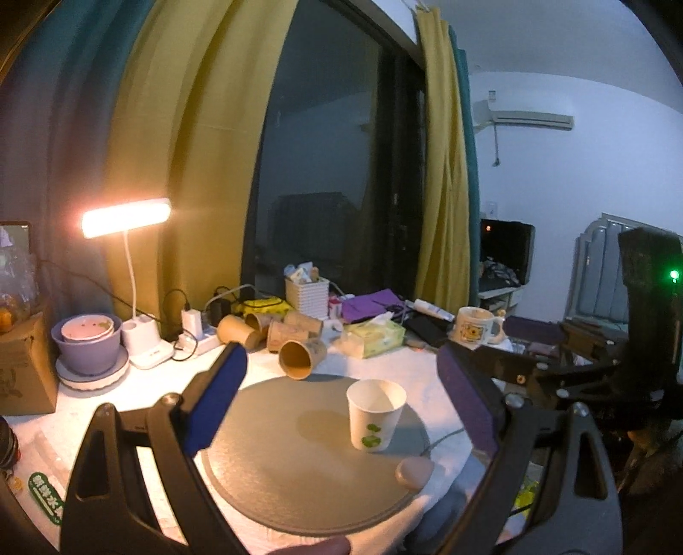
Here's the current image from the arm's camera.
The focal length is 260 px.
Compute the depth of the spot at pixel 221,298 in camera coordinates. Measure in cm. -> 59 cm
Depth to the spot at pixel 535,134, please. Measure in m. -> 1.56 m
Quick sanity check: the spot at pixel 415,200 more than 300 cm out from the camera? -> no
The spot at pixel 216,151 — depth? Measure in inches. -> 19 in
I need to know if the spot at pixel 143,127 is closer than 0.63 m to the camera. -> yes
